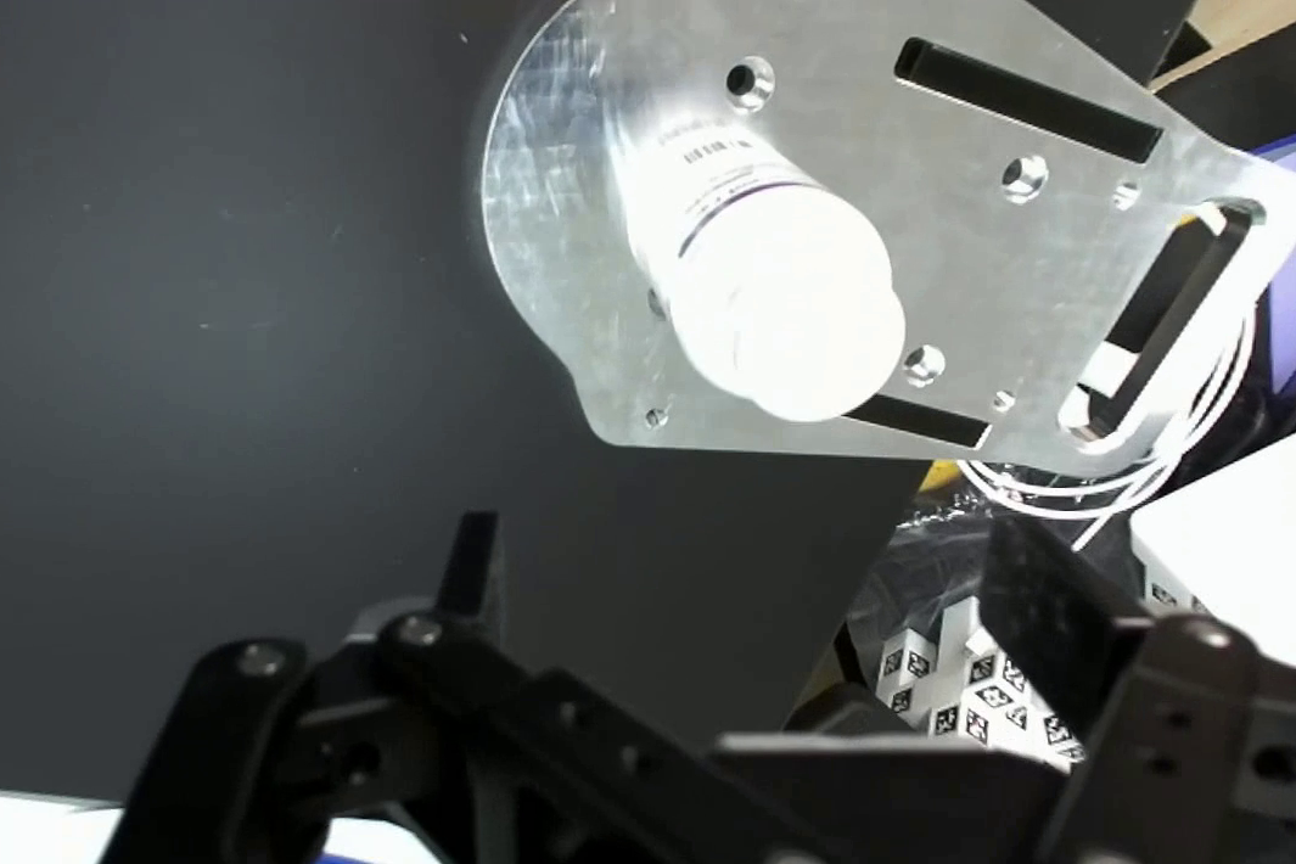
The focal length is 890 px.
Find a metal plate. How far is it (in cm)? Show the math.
Location: (954, 254)
Edges: (478, 200), (1285, 254)
Size in pixels = √((1285 - 478)² + (254 - 200)²) = 809 px
Physical size ≈ 28.6 cm
Depth = focal length × physical size / size in pixels = 890 × 28.6 / 809 = 31.5 cm
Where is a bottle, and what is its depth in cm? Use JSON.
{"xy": [772, 279], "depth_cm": 19.0}
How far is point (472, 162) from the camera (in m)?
0.29
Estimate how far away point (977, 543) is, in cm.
66.3
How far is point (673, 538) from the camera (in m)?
0.38
